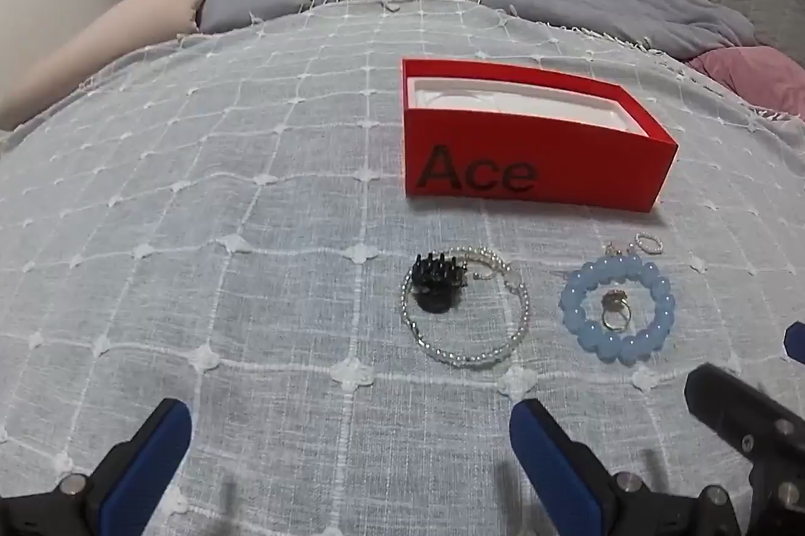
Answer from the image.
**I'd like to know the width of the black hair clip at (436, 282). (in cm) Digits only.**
2.3

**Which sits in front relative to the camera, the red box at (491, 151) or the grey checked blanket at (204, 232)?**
red box

